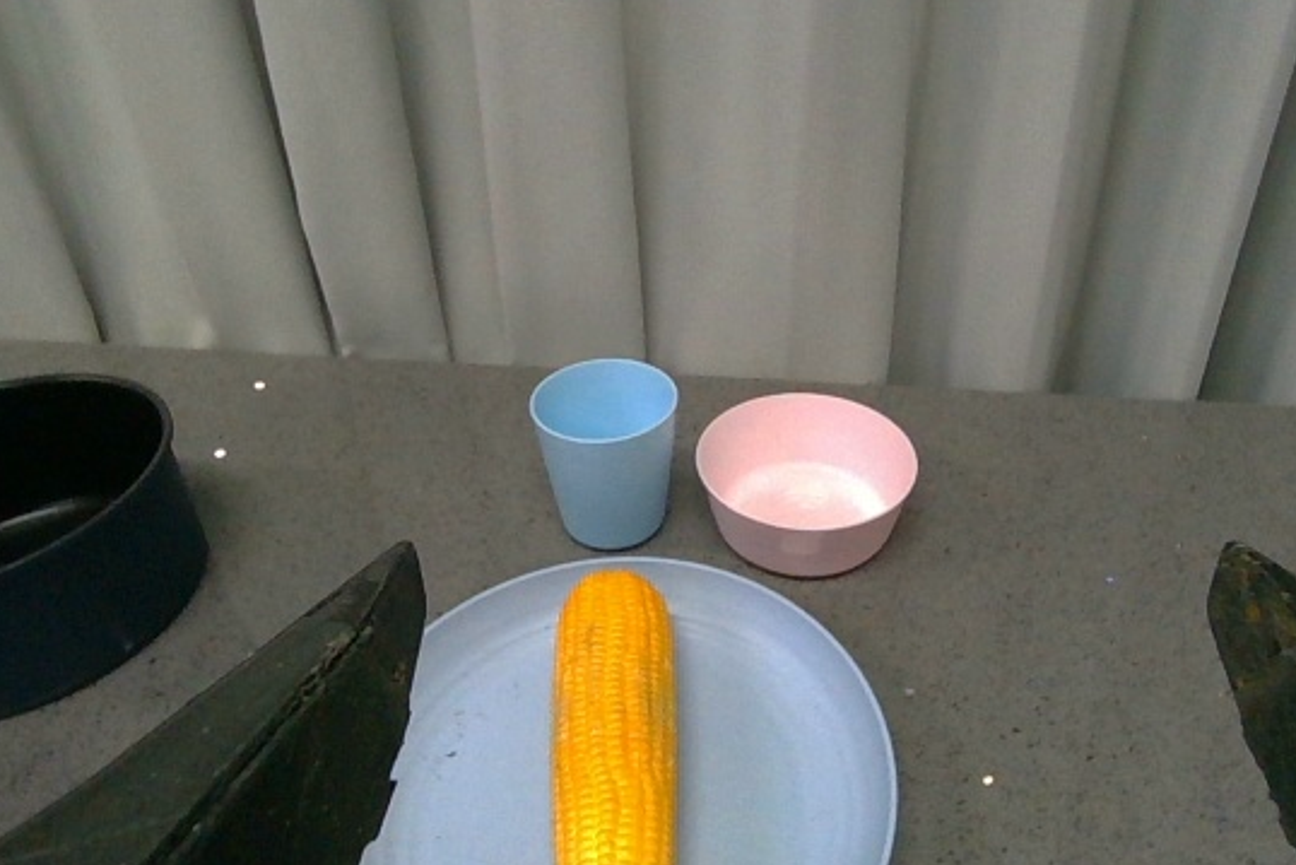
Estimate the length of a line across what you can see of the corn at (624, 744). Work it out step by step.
Real size: about 4.9 cm
Opposite edges: (552, 744), (678, 744)
Size in pixels = 678 - 552 = 126 px
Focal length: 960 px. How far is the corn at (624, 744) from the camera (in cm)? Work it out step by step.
Distance = focal length * real size / size in pixels = 960 * 4.9 / 126 = 37.3 cm
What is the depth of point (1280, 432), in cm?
62.1
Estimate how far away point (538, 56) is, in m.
0.557
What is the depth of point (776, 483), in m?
0.570
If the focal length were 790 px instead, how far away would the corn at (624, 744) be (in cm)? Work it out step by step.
Distance = focal length * real size / size in pixels = 790 * 4.9 / 126 = 30.7 cm
